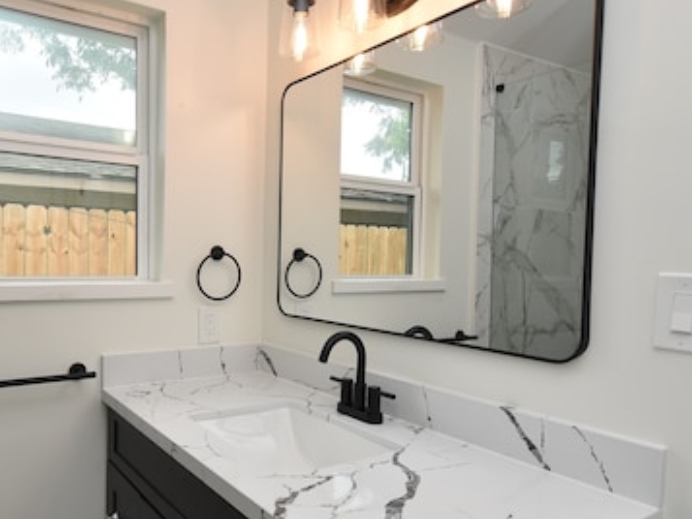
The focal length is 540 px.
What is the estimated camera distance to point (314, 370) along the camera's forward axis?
65.7 inches

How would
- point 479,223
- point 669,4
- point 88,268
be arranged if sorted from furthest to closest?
point 88,268, point 479,223, point 669,4

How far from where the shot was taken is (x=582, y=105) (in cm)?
111

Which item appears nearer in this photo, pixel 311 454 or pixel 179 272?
pixel 311 454

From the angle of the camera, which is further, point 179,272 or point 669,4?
point 179,272

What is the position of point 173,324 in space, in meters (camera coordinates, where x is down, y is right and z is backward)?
(0.21, -0.57, -1.69)

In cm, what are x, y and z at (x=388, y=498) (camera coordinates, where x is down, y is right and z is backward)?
(42, 7, -94)

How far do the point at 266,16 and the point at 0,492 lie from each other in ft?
5.75

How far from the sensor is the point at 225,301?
5.98 feet

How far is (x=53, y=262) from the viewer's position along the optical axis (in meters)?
1.52

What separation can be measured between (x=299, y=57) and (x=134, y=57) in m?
0.57

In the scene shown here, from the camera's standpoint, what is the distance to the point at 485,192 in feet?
4.28

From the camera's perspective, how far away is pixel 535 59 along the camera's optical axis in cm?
120

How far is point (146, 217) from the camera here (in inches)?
67.4

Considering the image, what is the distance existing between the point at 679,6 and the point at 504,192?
42cm

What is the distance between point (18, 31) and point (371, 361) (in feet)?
4.66

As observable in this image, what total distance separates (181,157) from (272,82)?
43 cm

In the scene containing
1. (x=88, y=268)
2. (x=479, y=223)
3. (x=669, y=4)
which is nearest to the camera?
(x=669, y=4)

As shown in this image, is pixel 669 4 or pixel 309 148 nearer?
pixel 669 4

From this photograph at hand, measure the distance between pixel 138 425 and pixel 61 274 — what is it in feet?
1.84

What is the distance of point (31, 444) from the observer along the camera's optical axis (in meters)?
1.43

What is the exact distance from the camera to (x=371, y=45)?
155cm

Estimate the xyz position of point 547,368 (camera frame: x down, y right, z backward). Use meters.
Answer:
(0.22, 0.39, -1.15)
